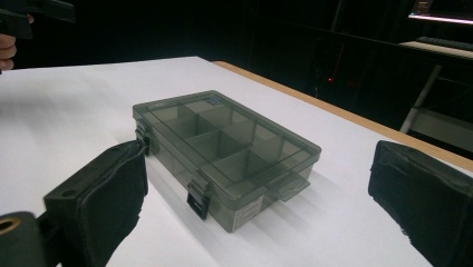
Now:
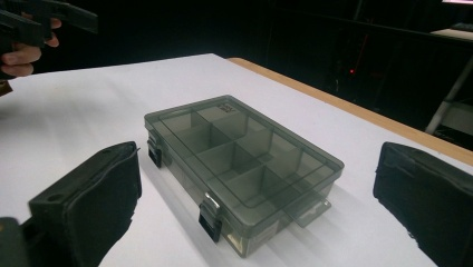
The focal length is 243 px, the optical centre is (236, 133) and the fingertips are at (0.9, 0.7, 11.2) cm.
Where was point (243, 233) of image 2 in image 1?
[229, 205]
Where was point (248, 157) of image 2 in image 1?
[233, 143]
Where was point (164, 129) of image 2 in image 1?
[153, 118]
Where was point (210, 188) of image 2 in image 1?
[198, 167]
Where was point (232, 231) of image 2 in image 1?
[219, 209]
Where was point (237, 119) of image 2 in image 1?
[222, 111]
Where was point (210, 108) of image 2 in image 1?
[196, 101]
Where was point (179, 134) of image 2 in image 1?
[167, 122]
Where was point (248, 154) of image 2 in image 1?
[233, 140]
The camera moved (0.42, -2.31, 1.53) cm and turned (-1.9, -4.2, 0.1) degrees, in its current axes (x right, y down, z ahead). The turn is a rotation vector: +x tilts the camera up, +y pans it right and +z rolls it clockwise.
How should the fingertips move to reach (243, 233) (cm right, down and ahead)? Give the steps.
Same point in image 1: (229, 205)
Lens distortion: small
Without the rotation = (229, 205) rotated by (1.9, 4.2, -0.1) degrees = (247, 196)
Disparity in y = 196 - 233 = -37 px
Pixels from centre = 196 - 133 = 63 px
Depth = (focal length × move down - pixels from centre × move ahead) / disparity = (243 × (-2.31) - 63 × 1.53) / (-37) = (-561.33 - 96.39) / (-37) = -657.72 / (-37) = 17.8 cm
Right of the camera = (x - centre x) × depth / focal length = (243 - 236) × 17.8 / 243 = 0.5 cm
Down from the camera = (y - centre y) × depth / focal length = (233 - 133) × 17.8 / 243 = 7.3 cm
From the fingertips = (right, down, depth) - fingertips = (0.5, 7.3, 17.8) - (0.9, 0.7, 11.2) = (-0.4, 6.6, 6.6) cm
Between the fingers? no
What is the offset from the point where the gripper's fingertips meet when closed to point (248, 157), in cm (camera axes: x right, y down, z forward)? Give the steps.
Same point in image 1: (233, 143)
Lens distortion: small
Without the rotation = (233, 143) rotated by (1.9, 4.2, -0.1) degrees = (251, 135)
Disparity in y = 135 - 157 = -22 px
Pixels from centre = 135 - 133 = 2 px
Depth = (focal length × move down - pixels from centre × move ahead) / disparity = (243 × (-2.31) - 2 × 1.53) / (-22) = (-561.33 - 3.06) / (-22) = -564.39 / (-22) = 25.7 cm
Right of the camera = (x - centre x) × depth / focal length = (248 - 236) × 25.7 / 243 = 1.3 cm
Down from the camera = (y - centre y) × depth / focal length = (157 - 133) × 25.7 / 243 = 2.5 cm
From the fingertips = (right, down, depth) - fingertips = (1.3, 2.5, 25.7) - (0.9, 0.7, 11.2) = (0.4, 1.8, 14.5) cm
Between the fingers? no
